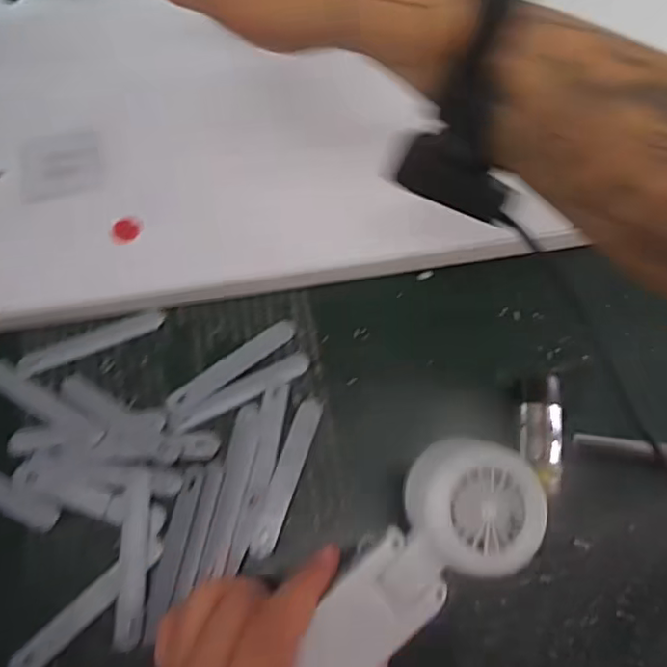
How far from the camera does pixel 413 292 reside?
42.2 cm

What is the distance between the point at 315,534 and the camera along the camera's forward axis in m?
0.369

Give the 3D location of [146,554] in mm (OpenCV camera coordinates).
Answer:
(-109, 129, 366)

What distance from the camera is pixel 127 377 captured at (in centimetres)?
40.6

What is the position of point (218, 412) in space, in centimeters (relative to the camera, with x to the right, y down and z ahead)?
(-7.4, 5.0, 39.4)

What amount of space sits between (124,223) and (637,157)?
31.9 cm

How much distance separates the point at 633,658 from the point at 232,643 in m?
0.222

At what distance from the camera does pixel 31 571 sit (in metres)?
0.364

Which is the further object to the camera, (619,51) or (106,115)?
(106,115)

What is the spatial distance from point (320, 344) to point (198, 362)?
0.083m

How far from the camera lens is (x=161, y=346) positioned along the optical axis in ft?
1.352

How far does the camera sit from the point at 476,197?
0.311m

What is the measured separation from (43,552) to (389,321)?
253mm

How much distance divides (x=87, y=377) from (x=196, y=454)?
9.6 cm

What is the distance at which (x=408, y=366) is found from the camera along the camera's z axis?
15.91 inches

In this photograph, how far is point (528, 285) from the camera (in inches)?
16.55

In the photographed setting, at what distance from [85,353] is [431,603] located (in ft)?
0.901

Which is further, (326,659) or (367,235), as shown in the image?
(367,235)

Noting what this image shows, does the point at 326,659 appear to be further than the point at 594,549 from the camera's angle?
No

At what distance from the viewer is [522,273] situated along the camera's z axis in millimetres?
423

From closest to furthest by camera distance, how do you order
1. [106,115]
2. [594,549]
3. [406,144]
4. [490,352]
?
[406,144] → [594,549] → [490,352] → [106,115]

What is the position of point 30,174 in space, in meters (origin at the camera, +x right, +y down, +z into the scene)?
(-0.212, -0.112, 0.424)

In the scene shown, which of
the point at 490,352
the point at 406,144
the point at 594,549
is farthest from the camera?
the point at 490,352
